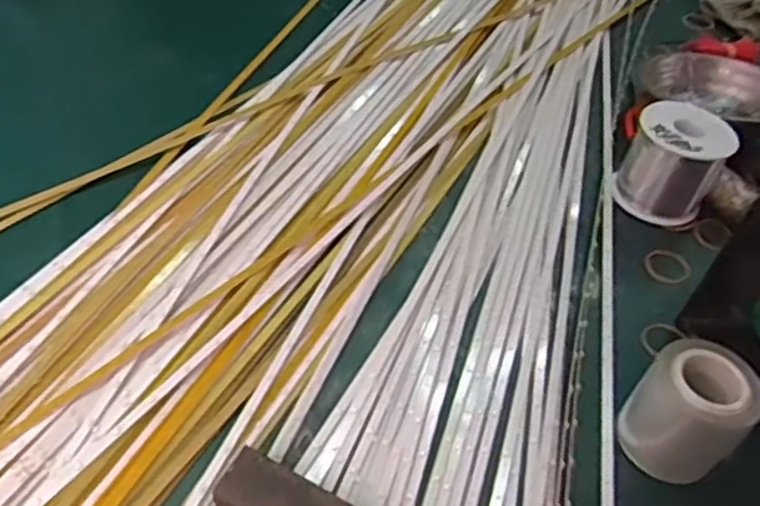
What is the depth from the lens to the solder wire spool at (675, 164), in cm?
53.7
